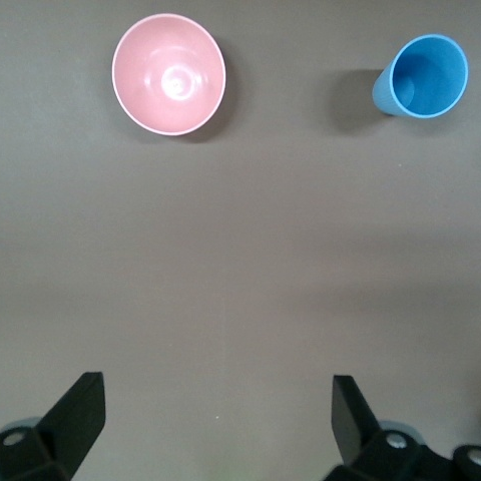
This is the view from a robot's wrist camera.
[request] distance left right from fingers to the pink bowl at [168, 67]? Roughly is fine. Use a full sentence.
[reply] I need to move sideways to line up with the pink bowl at [168, 67], and the move is 9 centimeters left.
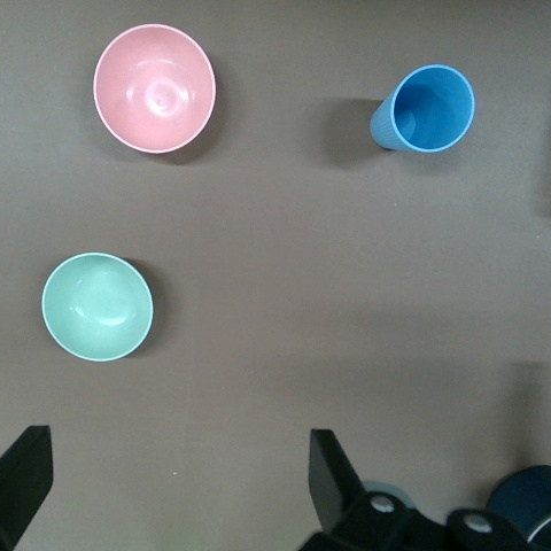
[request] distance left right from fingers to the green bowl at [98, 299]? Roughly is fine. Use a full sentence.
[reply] I need to move sideways to line up with the green bowl at [98, 299], and the move is 14 centimeters left.
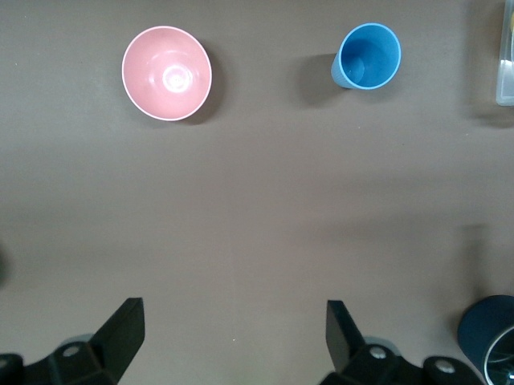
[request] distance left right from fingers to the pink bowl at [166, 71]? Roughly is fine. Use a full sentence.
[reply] I need to move sideways to line up with the pink bowl at [166, 71], and the move is 14 centimeters left.
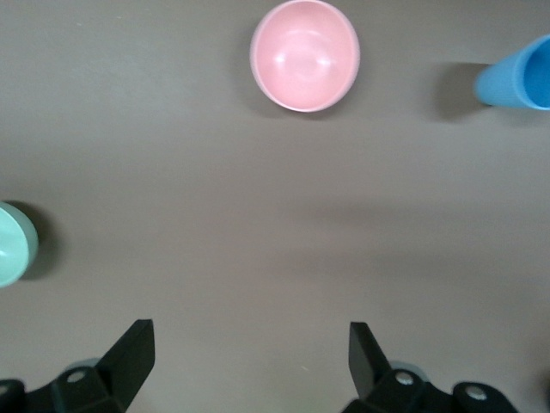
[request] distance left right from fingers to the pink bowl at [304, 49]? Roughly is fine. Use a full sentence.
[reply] I need to move sideways to line up with the pink bowl at [304, 49], and the move is 5 centimeters right.
